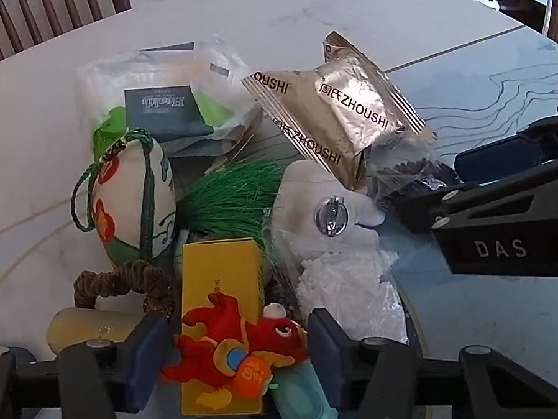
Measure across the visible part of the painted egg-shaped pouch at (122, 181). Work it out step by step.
Physical span ≈ 5.9 cm
Edge pixels: (120, 138), (126, 261)
Span in the image = √((126 − 120)² + (261 − 138)²) = 123 px
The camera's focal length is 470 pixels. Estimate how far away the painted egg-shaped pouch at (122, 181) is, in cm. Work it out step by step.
Depth = focal length × physical span / span in the image = 470 × 5.9 / 123 = 22.5 cm
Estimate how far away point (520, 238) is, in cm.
11.3
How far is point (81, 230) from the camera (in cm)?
25.4
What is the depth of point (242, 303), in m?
0.179
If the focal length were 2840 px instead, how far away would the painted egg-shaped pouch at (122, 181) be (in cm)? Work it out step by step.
Depth = focal length × physical span / span in the image = 2840 × 5.9 / 123 = 136.2 cm
